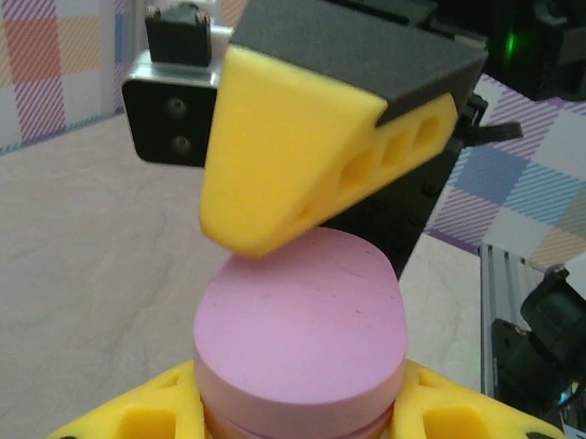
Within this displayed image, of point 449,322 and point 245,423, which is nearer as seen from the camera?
point 245,423

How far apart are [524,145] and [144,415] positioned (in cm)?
72.3

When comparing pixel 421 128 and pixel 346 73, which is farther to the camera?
pixel 421 128

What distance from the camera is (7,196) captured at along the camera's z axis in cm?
53.0

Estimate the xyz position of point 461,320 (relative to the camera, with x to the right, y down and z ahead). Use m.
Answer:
(0.224, 0.135, 0.549)

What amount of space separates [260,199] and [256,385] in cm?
3.4

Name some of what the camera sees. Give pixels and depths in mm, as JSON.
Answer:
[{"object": "case", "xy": [297, 344], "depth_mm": 66}]

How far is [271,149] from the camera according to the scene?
78 millimetres

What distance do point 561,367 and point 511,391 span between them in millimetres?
62

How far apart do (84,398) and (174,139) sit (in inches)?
10.95

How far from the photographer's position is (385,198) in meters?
0.154

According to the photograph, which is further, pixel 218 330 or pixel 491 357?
pixel 491 357

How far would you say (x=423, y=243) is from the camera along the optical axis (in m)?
0.691

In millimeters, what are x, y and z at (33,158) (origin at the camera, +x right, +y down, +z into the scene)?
(-381, -89, 614)

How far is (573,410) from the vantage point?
0.462 metres

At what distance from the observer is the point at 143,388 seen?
0.239 feet

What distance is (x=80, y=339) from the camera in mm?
388

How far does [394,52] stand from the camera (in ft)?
0.280
